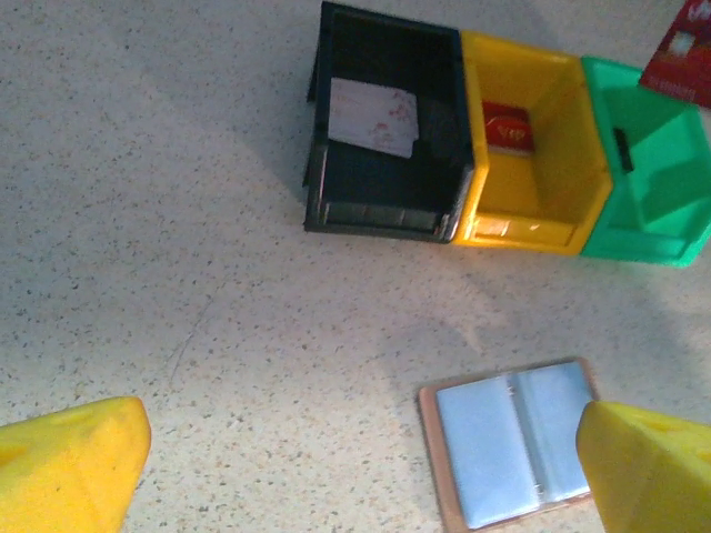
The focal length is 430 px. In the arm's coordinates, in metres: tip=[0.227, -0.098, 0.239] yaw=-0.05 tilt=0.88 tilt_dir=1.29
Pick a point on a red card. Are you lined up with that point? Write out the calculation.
Red card: pixel (508, 127)
Going straight down, the gripper lands at: (276, 433)
Offset right in the picture ≈ 0.207 m
Offset up in the picture ≈ 0.288 m
Picture right, in the arm's axes = (cos(yaw), sin(yaw)) = (cos(-0.05), sin(-0.05)) = (0.999, -0.050)
Picture up, in the arm's axes = (-sin(yaw), cos(yaw)) = (0.050, 0.999)
Move = offset right × picture right + offset up × picture up = 0.207 × (0.999, -0.050) + 0.288 × (0.050, 0.999) = (0.221, 0.277) m
Target = tip + move = (0.227, -0.098) + (0.221, 0.277) = (0.448, 0.179) m
Length of the move = √(0.221² + 0.277²) = 0.354 m
Lined up (within 0.02 m)? 0.354 ≥ 0.02, so no
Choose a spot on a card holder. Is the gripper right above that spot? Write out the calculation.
Card holder: pixel (517, 439)
Going straight down, the gripper lands at: (276, 433)
Offset right in the picture ≈ 0.181 m
Offset up in the picture ≈ -0.003 m
Picture right, in the arm's axes = (cos(yaw), sin(yaw)) = (cos(-0.05), sin(-0.05)) = (0.999, -0.050)
Picture up, in the arm's axes = (-sin(yaw), cos(yaw)) = (0.050, 0.999)
Move = offset right × picture right + offset up × picture up = 0.181 × (0.999, -0.050) + (-0.003) × (0.050, 0.999) = (0.181, -0.012) m
Target = tip + move = (0.227, -0.098) + (0.181, -0.012) = (0.408, -0.110) m
Length of the move = √(0.181² + (-0.012)²) = 0.181 m
Lined up (within 0.02 m)? 0.181 ≥ 0.02, so no
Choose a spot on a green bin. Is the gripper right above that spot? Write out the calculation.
Green bin: pixel (656, 239)
Going straight down, the gripper lands at: (276, 433)
Offset right in the picture ≈ 0.318 m
Offset up in the picture ≈ 0.163 m
Picture right, in the arm's axes = (cos(yaw), sin(yaw)) = (cos(-0.05), sin(-0.05)) = (0.999, -0.050)
Picture up, in the arm's axes = (-sin(yaw), cos(yaw)) = (0.050, 0.999)
Move = offset right × picture right + offset up × picture up = 0.318 × (0.999, -0.050) + 0.163 × (0.050, 0.999) = (0.326, 0.147) m
Target = tip + move = (0.227, -0.098) + (0.326, 0.147) = (0.553, 0.049) m
Length of the move = √(0.326² + 0.147²) = 0.358 m
Lined up (within 0.02 m)? 0.358 ≥ 0.02, so no
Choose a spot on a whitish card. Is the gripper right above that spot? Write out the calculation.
Whitish card: pixel (374, 117)
Going straight down, the gripper lands at: (276, 433)
Offset right in the picture ≈ 0.068 m
Offset up in the picture ≈ 0.275 m
Picture right, in the arm's axes = (cos(yaw), sin(yaw)) = (cos(-0.05), sin(-0.05)) = (0.999, -0.050)
Picture up, in the arm's axes = (-sin(yaw), cos(yaw)) = (0.050, 0.999)
Move = offset right × picture right + offset up × picture up = 0.068 × (0.999, -0.050) + 0.275 × (0.050, 0.999) = (0.082, 0.271) m
Target = tip + move = (0.227, -0.098) + (0.082, 0.271) = (0.309, 0.173) m
Length of the move = √(0.082² + 0.271²) = 0.283 m
Lined up (within 0.02 m)? 0.283 ≥ 0.02, so no
